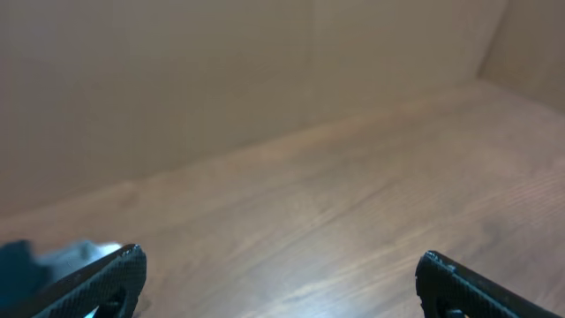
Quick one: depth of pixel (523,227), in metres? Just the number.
0.523
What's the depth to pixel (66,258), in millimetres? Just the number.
389
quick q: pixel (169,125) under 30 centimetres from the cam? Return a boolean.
False
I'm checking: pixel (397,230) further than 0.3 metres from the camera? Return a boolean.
True
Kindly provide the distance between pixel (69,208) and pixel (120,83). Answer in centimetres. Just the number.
28.3
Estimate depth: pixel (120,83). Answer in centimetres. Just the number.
49.7
